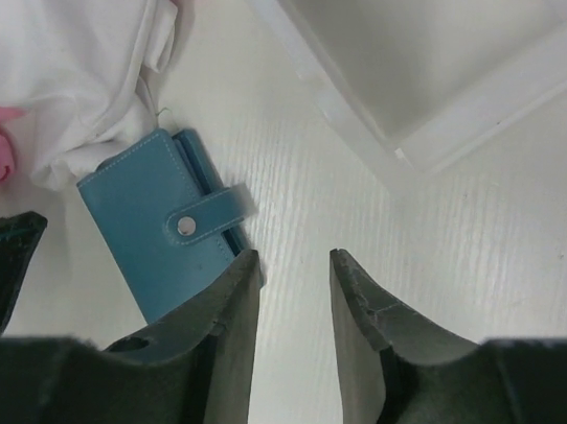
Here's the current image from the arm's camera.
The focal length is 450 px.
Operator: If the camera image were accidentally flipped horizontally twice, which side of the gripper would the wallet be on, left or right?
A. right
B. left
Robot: B. left
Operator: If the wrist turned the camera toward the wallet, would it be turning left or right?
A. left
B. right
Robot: A. left
